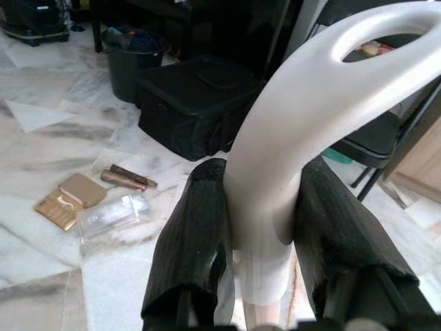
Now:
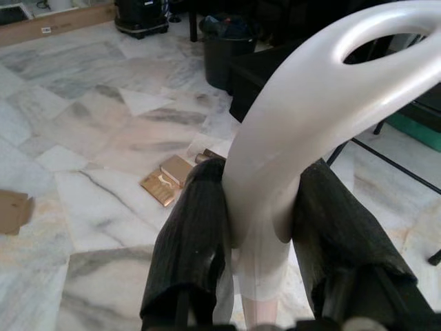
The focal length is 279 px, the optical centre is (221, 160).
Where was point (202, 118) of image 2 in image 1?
[108, 132]
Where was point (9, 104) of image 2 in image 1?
out of view
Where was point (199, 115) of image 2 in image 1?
[105, 129]
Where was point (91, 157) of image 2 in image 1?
out of view
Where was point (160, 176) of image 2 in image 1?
[60, 197]
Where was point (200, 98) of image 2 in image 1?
[106, 111]
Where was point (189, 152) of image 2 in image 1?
[94, 169]
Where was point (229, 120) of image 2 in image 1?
[138, 134]
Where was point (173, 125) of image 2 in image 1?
[76, 140]
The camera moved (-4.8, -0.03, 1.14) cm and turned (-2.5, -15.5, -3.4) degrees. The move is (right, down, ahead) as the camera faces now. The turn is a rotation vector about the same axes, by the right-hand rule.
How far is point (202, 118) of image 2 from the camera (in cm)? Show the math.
In image 1: (108, 132)
Lens distortion: small
Corrected for the turn = (108, 132) rotated by (2.5, 15.5, 3.4) degrees = (191, 118)
Parallax in x = 191 - 202 = -11 px
Pixels from centre = 191 - 221 = -30 px
Depth = (focal length × move right - pixels from centre × move ahead) / parallax = (279 × (-4.8) - (-30) × 1.14) / (-11) = (-1339.2 - (-34.2)) / (-11) = -1305 / (-11) = 118.6 cm
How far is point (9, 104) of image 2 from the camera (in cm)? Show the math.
In image 1: out of view, so can't triangulate
Depth by eye ≈ 119.5 cm
